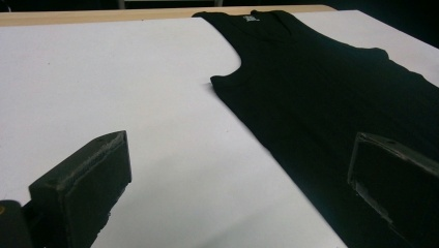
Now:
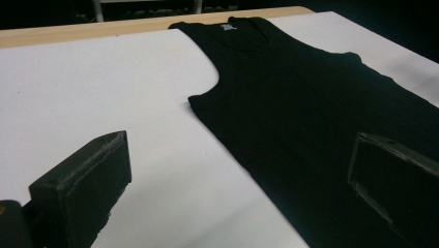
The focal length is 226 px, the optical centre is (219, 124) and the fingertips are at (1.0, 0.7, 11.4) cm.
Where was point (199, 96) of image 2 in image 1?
[221, 77]
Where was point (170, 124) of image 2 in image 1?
[191, 101]
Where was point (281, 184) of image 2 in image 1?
[303, 166]
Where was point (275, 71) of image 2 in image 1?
[298, 61]
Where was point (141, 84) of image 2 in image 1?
[164, 63]
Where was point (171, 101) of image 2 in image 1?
[193, 81]
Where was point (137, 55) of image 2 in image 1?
[161, 38]
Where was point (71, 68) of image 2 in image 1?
[97, 46]
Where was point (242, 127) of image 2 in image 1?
[264, 109]
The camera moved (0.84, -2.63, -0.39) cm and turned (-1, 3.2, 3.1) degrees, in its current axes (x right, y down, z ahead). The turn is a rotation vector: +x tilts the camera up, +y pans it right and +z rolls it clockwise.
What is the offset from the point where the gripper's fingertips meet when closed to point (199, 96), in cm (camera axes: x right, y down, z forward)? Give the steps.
In image 1: (221, 77)
Lens distortion: small
Without the rotation = (221, 77) rotated by (1, -3.2, -3.1) degrees = (206, 73)
Parallax in y = 73 - 96 = -23 px
Pixels from centre = 73 - 124 = -51 px
Depth = (focal length · move down - pixels from centre · move ahead) / parallax = (226 · (-2.63) - (-51) · (-0.39)) / (-23) = (-594.38 - 19.89) / (-23) = -614.27 / (-23) = 26.7 cm
Right of the camera = (x - centre x) · depth / focal length = (199 - 219) · 26.7 / 226 = -2.4 cm
Down from the camera = (y - centre y) · depth / focal length = (96 - 124) · 26.7 / 226 = -3.3 cm
From the fingertips = (right, down, depth) - fingertips = (-2.4, -3.3, 26.7) - (1.0, 0.7, 11.4) = (-3.4, -4.0, 15.3) cm
Between the fingers? no
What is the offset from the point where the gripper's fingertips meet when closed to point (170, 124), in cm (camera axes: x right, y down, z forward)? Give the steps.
In image 1: (191, 101)
Lens distortion: small
Without the rotation = (191, 101) rotated by (1, -3.2, -3.1) degrees = (177, 99)
Parallax in y = 99 - 124 = -25 px
Pixels from centre = 99 - 124 = -25 px
Depth = (focal length · move down - pixels from centre · move ahead) / parallax = (226 · (-2.63) - (-25) · (-0.39)) / (-25) = (-594.38 - 9.75) / (-25) = -604.13 / (-25) = 24.2 cm
Right of the camera = (x - centre x) · depth / focal length = (170 - 219) · 24.2 / 226 = -5.2 cm
Down from the camera = (y - centre y) · depth / focal length = (124 - 124) · 24.2 / 226 = 0.0 cm
From the fingertips = (right, down, depth) - fingertips = (-5.2, 0.0, 24.2) - (1.0, 0.7, 11.4) = (-6.2, -0.7, 12.8) cm
Between the fingers? no
